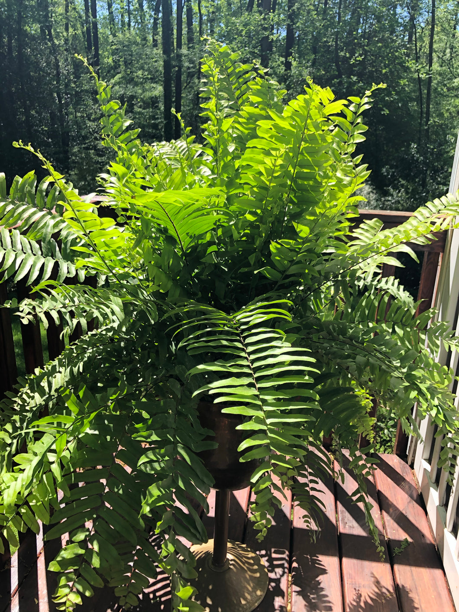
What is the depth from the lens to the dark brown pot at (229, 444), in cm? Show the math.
Opposite edges: (205, 401), (238, 490)
Physical span parallel to the image plane ≈ 15.8 cm
Apparent span = √((238 − 205)² + (490 − 401)²) = 95 px
Focal length ≈ 460 px
Depth = focal length × physical span ÷ apparent span = 460 × 15.8 ÷ 95 = 76.5 cm
